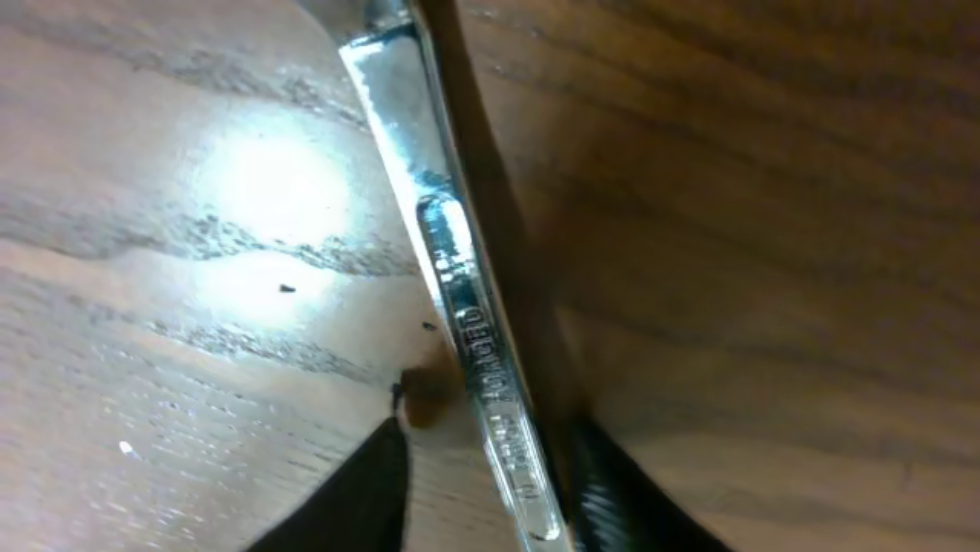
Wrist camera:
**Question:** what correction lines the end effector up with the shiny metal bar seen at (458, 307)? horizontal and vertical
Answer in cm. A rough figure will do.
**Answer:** left by 0, then up by 3

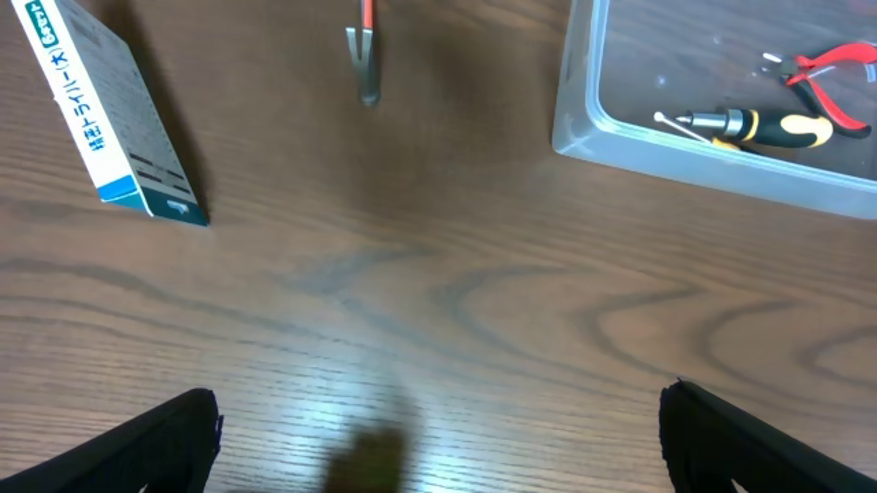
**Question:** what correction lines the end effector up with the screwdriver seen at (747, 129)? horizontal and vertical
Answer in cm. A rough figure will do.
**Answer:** right by 24, then up by 0

